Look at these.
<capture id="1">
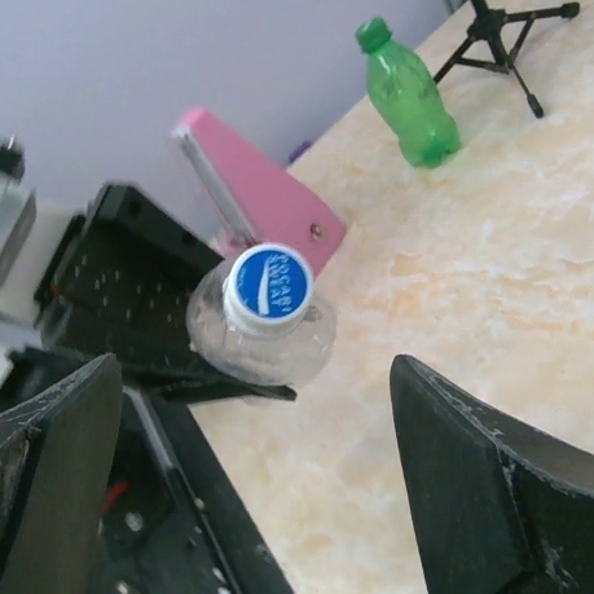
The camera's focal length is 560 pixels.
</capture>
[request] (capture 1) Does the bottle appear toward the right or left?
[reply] right
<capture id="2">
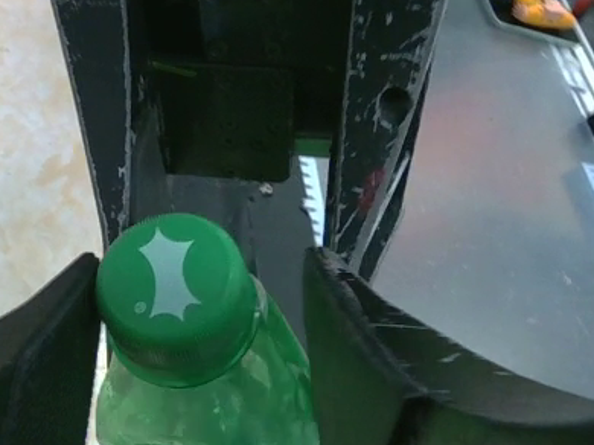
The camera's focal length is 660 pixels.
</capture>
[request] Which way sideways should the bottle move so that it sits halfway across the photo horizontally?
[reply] right
